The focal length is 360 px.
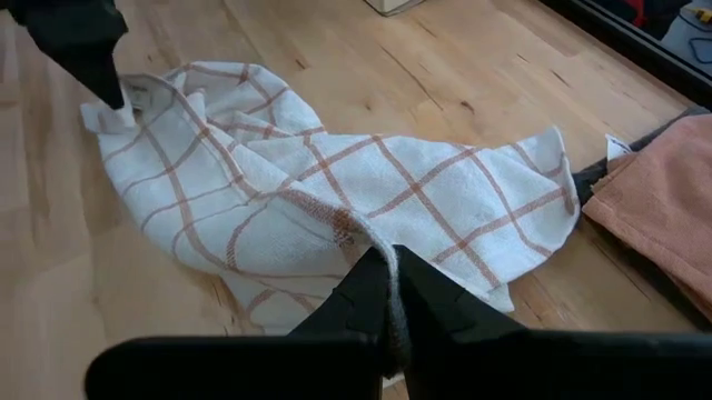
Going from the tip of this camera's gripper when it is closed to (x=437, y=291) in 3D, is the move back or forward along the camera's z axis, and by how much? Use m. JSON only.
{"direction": "back", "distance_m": 0.035}

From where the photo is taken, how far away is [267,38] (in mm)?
449

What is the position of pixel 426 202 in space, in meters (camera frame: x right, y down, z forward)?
(0.058, 0.001, 0.297)

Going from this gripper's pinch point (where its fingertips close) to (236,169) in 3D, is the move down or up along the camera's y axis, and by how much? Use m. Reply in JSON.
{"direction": "up", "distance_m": 0.046}

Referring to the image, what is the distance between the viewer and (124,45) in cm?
45.3

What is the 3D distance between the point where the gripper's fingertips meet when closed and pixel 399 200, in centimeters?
19.7

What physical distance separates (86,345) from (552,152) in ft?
1.340

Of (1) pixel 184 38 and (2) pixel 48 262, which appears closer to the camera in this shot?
(2) pixel 48 262

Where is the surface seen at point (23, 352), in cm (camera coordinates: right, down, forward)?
(-24.3, 11.1, 26.3)

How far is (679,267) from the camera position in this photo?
237 millimetres

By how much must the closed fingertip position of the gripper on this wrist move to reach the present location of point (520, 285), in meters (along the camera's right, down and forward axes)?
(0.117, 0.046, 0.169)

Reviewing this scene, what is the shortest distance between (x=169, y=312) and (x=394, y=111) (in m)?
0.276

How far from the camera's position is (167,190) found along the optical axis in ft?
0.994

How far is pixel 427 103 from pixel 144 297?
0.317 metres

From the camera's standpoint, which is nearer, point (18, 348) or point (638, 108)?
point (18, 348)

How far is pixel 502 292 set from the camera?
261 mm

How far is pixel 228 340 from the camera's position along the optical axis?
3.4cm

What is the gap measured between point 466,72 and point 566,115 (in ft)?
0.374

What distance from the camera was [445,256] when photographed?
0.270 meters

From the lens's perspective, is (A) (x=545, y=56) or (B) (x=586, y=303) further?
(A) (x=545, y=56)

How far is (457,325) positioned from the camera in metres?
0.061

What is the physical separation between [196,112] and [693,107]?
0.490 metres

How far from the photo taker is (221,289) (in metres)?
0.283

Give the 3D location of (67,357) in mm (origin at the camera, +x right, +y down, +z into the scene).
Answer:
(-210, 113, 260)

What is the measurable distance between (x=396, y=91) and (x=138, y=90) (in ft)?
0.859
